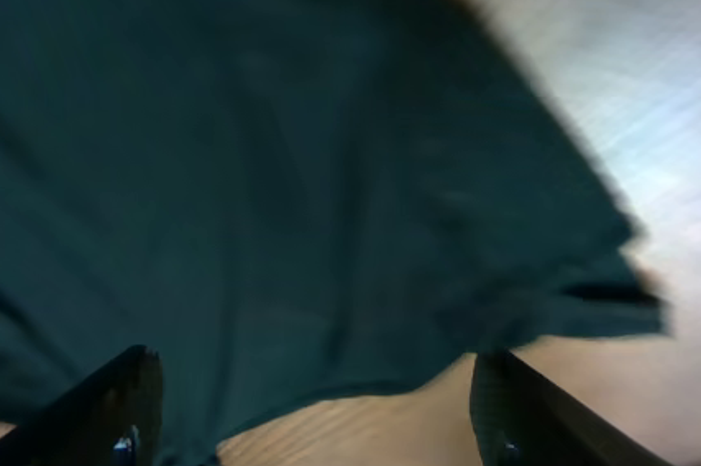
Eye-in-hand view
How far away does the fabric near (176, 135) sit from the point where this was shot? In inches, please. Number only.
9

For the next grasp on the fabric near (176, 135), shift left or shift right?
left

